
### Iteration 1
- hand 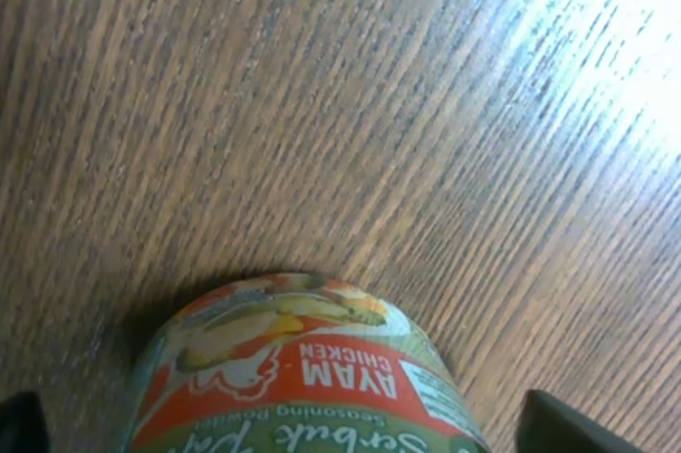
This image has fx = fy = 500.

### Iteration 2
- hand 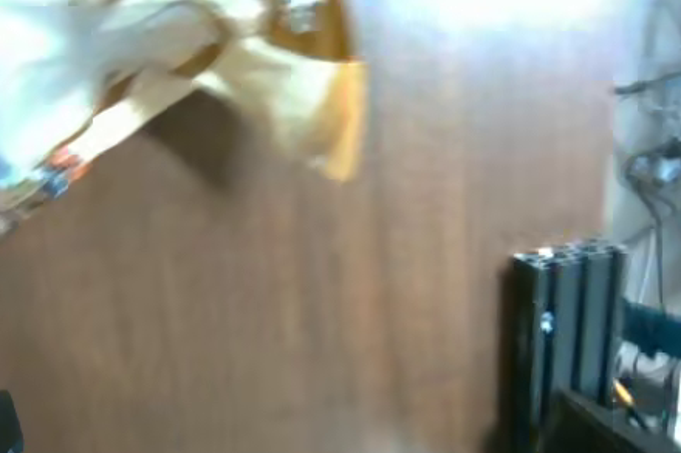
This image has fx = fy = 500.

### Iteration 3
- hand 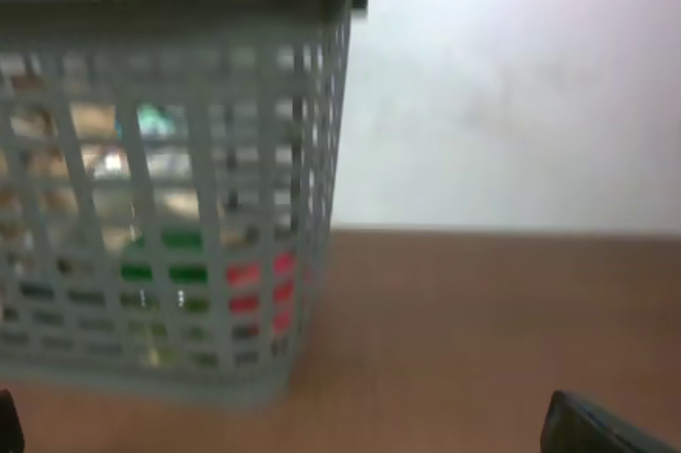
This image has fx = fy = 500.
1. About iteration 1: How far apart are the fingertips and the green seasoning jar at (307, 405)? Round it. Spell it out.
four centimetres
